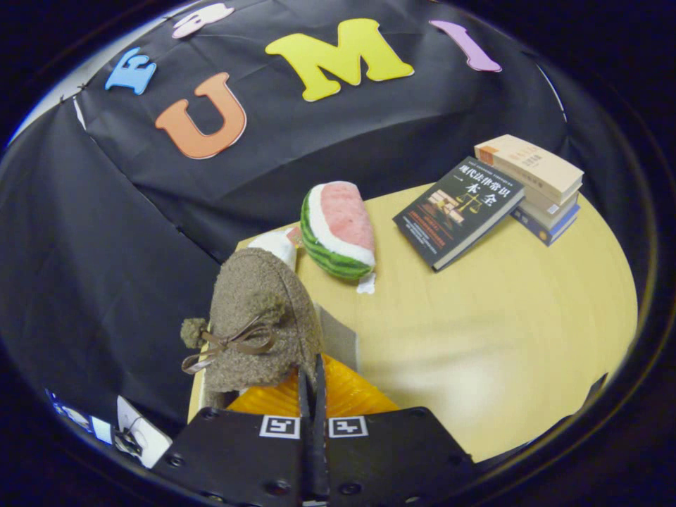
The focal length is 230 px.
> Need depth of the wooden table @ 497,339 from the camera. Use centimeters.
28.2 cm
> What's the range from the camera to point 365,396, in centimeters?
8.7 cm
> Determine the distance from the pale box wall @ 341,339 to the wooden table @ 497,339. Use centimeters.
27.0 cm
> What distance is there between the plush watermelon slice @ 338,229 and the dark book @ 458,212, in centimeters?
25.5 cm
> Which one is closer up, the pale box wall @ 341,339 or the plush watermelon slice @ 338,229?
the pale box wall
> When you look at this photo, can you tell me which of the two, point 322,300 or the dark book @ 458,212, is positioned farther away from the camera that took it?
point 322,300
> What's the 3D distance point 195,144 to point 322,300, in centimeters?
70.9 cm
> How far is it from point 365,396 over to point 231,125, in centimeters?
79.0 cm
